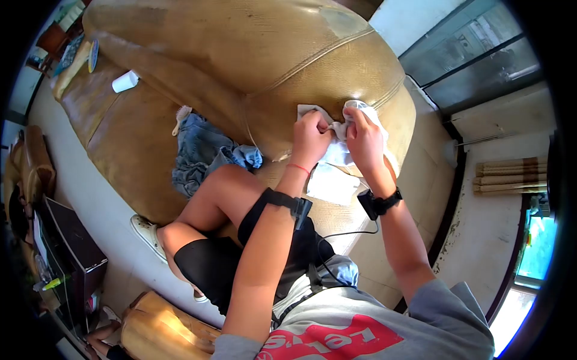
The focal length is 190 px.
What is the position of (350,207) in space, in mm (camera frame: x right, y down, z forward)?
(250, 108, 630)

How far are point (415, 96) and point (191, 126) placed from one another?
5.945ft

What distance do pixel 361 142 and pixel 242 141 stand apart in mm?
429

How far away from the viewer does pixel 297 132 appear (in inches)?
14.31

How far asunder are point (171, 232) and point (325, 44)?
2.169 ft

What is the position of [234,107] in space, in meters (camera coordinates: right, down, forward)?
(-0.151, -0.227, 0.549)

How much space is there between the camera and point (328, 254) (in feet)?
1.568

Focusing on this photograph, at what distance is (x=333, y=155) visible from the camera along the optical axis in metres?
0.445

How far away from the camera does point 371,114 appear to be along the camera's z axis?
366 mm

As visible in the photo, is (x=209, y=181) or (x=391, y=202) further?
(x=209, y=181)

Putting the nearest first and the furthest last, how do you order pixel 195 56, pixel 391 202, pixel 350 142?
pixel 391 202 → pixel 350 142 → pixel 195 56

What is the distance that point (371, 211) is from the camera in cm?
36.5

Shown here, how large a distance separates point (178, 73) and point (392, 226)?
0.815m

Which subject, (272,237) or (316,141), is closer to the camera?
(272,237)

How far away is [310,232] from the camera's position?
491mm

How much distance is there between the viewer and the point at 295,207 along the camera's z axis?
335 mm

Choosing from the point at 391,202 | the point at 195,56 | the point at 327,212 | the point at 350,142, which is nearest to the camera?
the point at 391,202

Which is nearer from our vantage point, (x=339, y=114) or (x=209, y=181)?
(x=339, y=114)

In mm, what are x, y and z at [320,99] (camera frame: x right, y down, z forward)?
(85, -171, 371)

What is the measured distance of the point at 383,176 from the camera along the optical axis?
315mm

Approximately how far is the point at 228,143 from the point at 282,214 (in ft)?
1.564

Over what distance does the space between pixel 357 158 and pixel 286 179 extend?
146 mm

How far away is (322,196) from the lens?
0.603 metres
